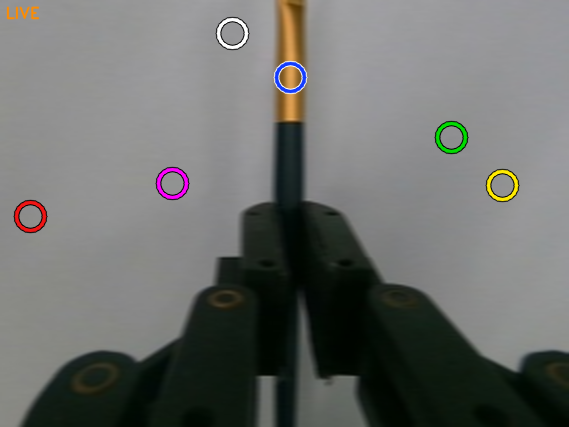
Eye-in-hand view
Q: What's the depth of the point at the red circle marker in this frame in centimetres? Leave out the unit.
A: 12
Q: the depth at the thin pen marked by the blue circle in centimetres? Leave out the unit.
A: 9
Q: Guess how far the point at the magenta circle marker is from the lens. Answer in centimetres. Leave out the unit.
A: 13
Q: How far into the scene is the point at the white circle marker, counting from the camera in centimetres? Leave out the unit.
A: 13
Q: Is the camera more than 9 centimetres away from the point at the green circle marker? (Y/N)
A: Y
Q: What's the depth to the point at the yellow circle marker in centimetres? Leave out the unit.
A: 14
